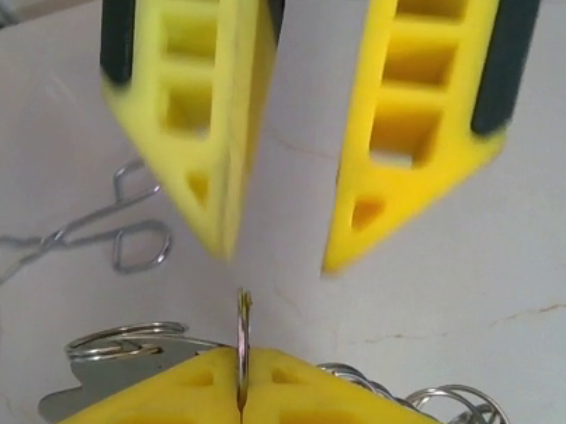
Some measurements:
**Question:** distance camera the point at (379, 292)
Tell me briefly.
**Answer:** Close to 32.2 cm.

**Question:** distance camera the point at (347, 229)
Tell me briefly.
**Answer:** Close to 9.6 cm.

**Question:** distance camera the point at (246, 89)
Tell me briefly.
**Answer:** Close to 10.4 cm.

